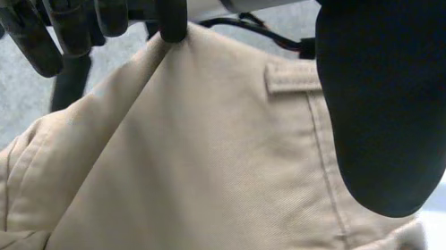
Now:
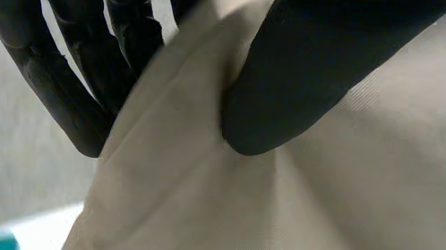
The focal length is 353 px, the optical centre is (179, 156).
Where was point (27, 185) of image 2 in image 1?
out of view
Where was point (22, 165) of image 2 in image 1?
out of view
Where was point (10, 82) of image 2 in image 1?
out of view
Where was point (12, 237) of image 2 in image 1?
out of view
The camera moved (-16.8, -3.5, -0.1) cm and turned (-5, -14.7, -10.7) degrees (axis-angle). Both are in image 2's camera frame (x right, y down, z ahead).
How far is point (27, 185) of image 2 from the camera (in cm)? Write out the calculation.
Same point in image 1: out of view, so can't triangulate
Depth by eye ≈ 65.9 cm
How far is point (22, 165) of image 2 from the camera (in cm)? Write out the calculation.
Same point in image 1: out of view, so can't triangulate
Depth by eye ≈ 65.0 cm
